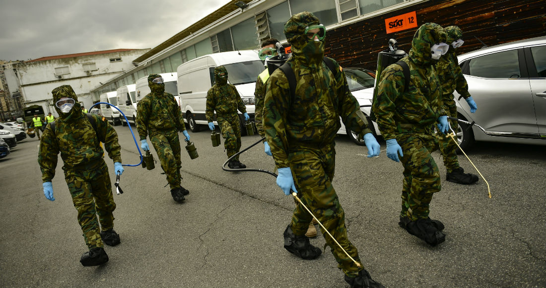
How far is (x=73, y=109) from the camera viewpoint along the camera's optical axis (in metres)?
3.87

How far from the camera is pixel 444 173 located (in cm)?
503

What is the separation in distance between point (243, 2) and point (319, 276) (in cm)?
1647

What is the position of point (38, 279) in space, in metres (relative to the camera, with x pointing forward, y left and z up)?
(3.75, 2.53, -1.47)

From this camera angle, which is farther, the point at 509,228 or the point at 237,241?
the point at 237,241

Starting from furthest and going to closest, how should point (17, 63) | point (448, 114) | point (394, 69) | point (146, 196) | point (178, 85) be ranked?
point (17, 63) → point (178, 85) → point (146, 196) → point (448, 114) → point (394, 69)

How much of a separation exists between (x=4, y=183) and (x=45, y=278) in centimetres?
776

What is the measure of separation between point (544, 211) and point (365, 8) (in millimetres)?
10774

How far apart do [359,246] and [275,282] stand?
3.07ft

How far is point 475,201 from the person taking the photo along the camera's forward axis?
3.95m

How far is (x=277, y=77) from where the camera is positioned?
254 cm

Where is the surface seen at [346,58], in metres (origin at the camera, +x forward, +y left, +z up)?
(13.95, -2.95, 3.45)

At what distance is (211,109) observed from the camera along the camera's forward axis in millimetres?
6898

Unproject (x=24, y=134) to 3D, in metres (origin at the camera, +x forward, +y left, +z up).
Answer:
(23.75, 17.06, 0.63)

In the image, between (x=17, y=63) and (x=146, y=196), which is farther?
(x=17, y=63)

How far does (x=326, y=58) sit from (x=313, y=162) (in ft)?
2.77

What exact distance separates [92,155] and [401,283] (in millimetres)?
3468

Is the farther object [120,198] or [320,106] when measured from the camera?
[120,198]

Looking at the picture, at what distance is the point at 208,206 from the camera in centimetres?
519

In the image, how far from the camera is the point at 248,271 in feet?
10.5

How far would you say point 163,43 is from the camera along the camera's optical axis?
28.1 m

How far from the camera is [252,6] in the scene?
16.4m

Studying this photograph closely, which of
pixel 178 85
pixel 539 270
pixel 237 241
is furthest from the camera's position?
pixel 178 85
